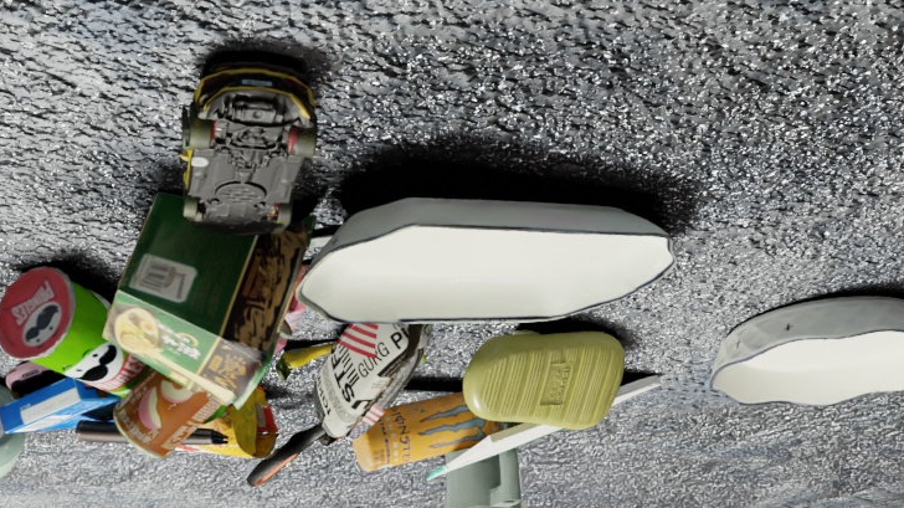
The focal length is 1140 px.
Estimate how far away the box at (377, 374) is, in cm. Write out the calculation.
Edges: (413, 324), (334, 439)
Actual size ≈ 11.7 cm
Apparent size = √((413 - 334)² + (439 - 324)²) = 140 px
Depth = focal length × actual size / apparent size = 1140 × 11.7 / 140 = 95.3 cm
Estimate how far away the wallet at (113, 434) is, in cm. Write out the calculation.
Edges: (75, 430), (224, 435)
Actual size ≈ 13.6 cm
Apparent size = √((224 - 75)² + (435 - 430)²) = 149 px
Depth = focal length × actual size / apparent size = 1140 × 13.6 / 149 = 104.1 cm
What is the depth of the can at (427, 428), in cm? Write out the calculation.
Edges: (355, 454), (498, 423)
Actual size ≈ 14.7 cm
Apparent size = √((498 - 355)² + (454 - 423)²) = 146 px
Depth = focal length × actual size / apparent size = 1140 × 14.7 / 146 = 114.8 cm
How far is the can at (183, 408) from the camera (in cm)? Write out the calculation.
Edges: (114, 407), (277, 433)
Actual size ≈ 12.7 cm
Apparent size = √((277 - 114)² + (433 - 407)²) = 165 px
Depth = focal length × actual size / apparent size = 1140 × 12.7 / 165 = 87.7 cm
